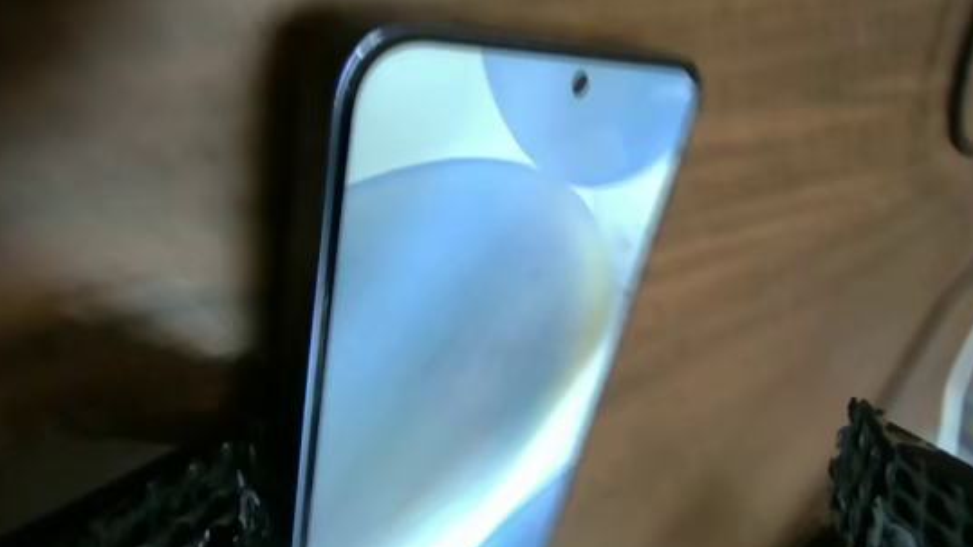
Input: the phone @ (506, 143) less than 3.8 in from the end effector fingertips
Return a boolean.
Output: true
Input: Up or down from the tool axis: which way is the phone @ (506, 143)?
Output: up
